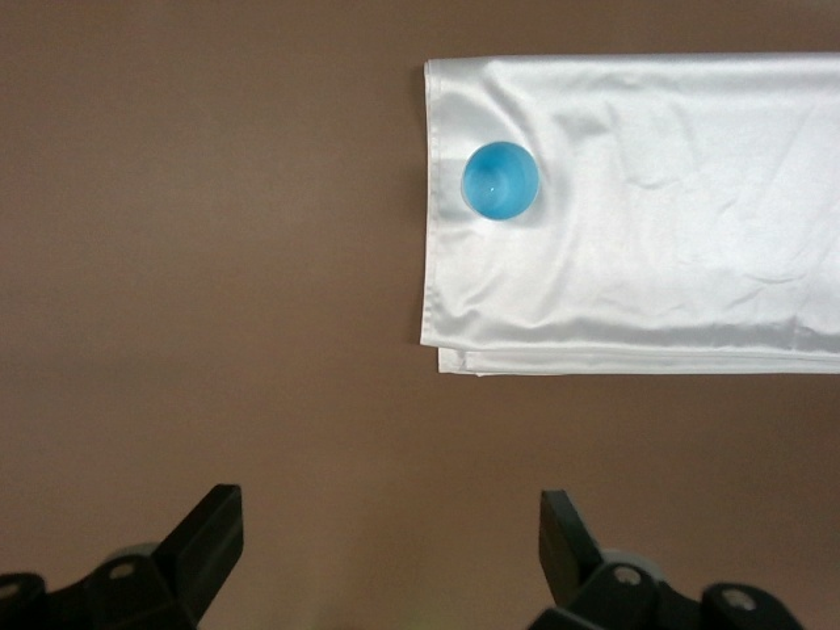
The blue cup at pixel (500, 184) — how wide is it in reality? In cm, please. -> 7.4 cm
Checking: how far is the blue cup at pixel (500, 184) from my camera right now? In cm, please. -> 48.6 cm
